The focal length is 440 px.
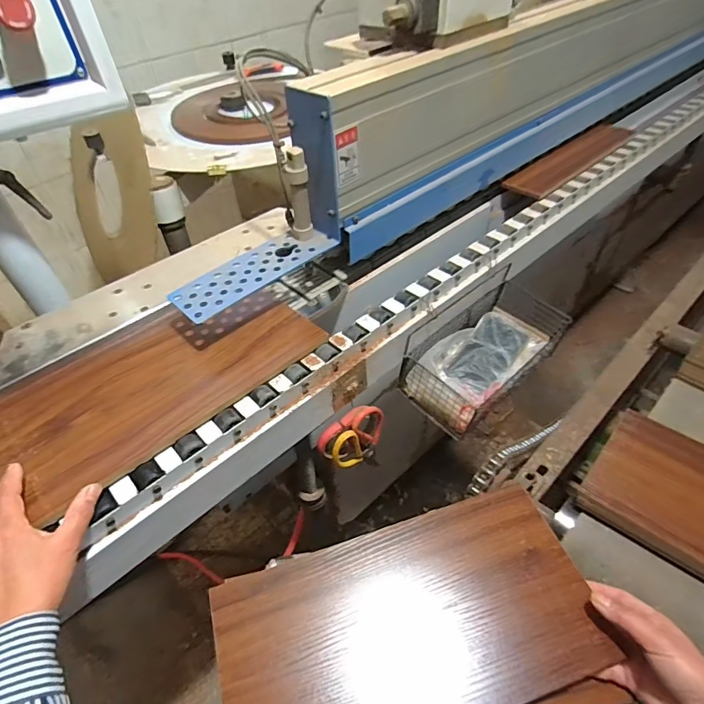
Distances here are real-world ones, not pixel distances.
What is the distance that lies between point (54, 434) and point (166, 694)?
102.3 cm

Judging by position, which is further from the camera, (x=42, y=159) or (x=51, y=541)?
(x=42, y=159)

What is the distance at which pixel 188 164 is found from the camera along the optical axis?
1.010 metres

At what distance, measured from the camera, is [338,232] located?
0.602m

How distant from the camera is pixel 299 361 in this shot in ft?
1.767

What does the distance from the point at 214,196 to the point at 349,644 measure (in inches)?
82.68

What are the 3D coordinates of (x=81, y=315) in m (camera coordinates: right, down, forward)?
(-0.371, -0.050, 0.588)

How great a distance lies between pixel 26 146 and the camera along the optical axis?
1.618 metres

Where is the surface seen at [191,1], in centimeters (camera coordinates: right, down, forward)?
(-67.6, -146.8, 188.5)

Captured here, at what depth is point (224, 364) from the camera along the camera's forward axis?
1.749 feet

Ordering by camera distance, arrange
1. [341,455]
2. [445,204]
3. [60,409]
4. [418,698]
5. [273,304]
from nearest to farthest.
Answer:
[418,698]
[60,409]
[273,304]
[341,455]
[445,204]

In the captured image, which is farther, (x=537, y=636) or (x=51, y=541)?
(x=537, y=636)

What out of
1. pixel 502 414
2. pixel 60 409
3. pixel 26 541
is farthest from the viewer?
pixel 502 414

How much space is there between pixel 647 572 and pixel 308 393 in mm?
499

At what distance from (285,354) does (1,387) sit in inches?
13.21

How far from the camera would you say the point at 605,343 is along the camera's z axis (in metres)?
1.800

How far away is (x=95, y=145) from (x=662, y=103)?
5.705ft

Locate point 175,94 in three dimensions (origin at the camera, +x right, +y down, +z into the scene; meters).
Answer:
(-0.542, -0.785, 1.356)

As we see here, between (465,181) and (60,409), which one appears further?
(465,181)

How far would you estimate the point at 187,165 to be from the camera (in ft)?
3.314

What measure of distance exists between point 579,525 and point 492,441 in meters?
1.031

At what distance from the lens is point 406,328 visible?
2.073 ft

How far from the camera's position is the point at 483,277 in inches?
28.24
